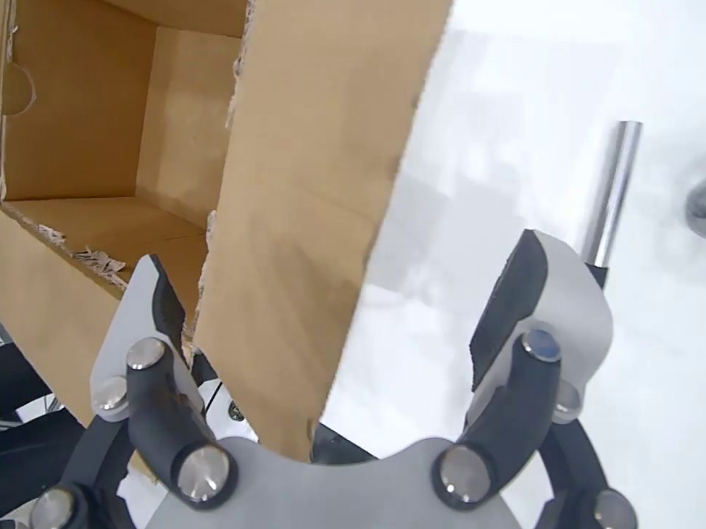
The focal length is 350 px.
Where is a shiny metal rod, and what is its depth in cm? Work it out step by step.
Pixel: (601, 239)
Endpoints: (594, 265), (630, 121)
Size in pixels = √((630 - 594)² + (265 - 121)²) = 148 px
Physical size ≈ 10.6 cm
Depth = focal length × physical size / size in pixels = 350 × 10.6 / 148 = 25.1 cm
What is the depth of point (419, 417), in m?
0.326
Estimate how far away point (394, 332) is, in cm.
33.0
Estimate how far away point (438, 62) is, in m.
0.292
